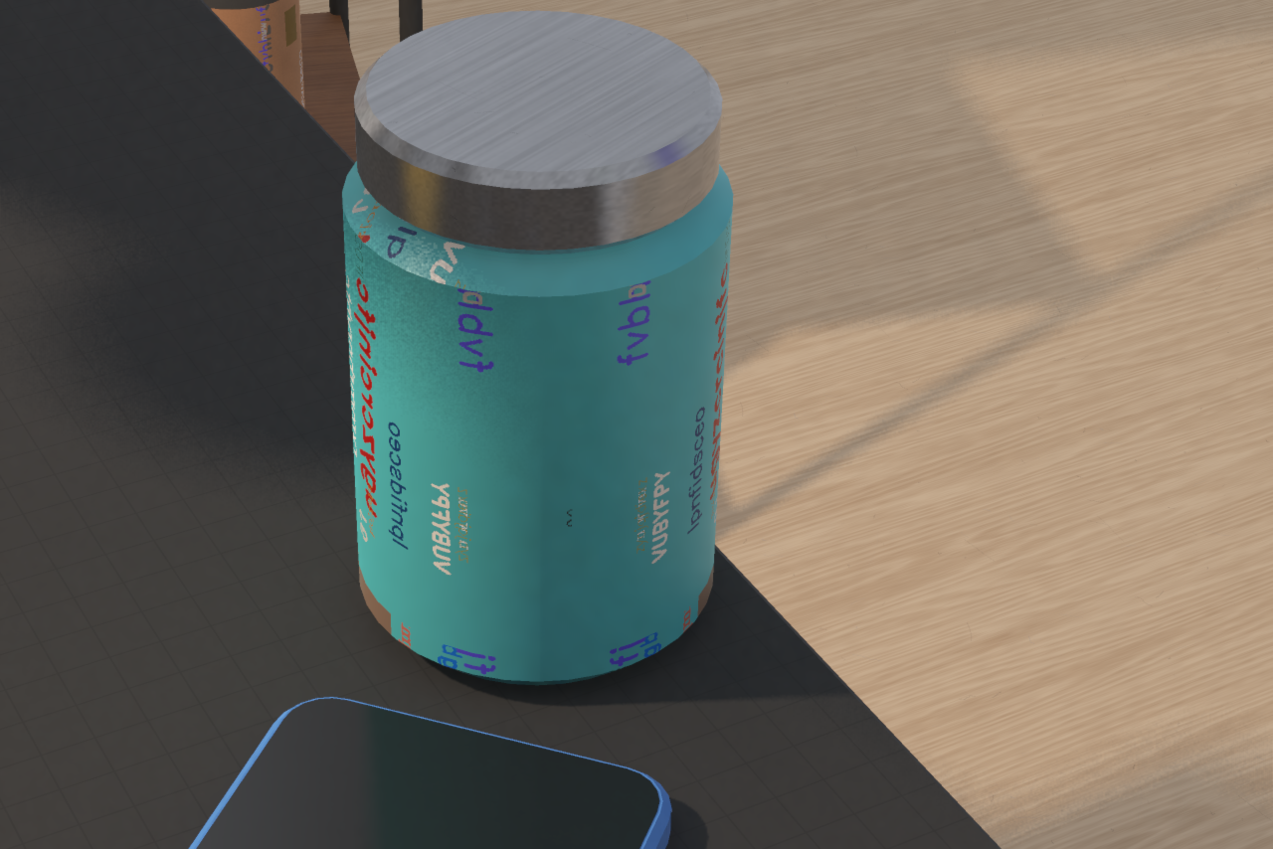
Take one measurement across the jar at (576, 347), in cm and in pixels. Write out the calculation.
Real size ≈ 6.3 cm
Opposite edges: (349, 347), (724, 347)
Size in the image = 724 − 349 = 375 px
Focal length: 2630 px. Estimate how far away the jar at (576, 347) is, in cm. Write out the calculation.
Depth = focal length × real size ÷ size in the image = 2630 × 6.3 ÷ 375 = 44.2 cm
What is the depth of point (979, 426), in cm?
166.7
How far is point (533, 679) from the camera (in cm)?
46.1
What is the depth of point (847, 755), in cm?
45.6
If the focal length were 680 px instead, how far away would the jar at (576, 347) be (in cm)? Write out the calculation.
Depth = focal length × real size ÷ size in the image = 680 × 6.3 ÷ 375 = 11.4 cm
